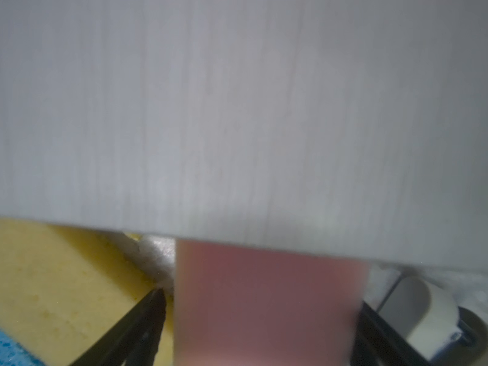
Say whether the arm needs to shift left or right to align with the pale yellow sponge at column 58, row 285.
Left.

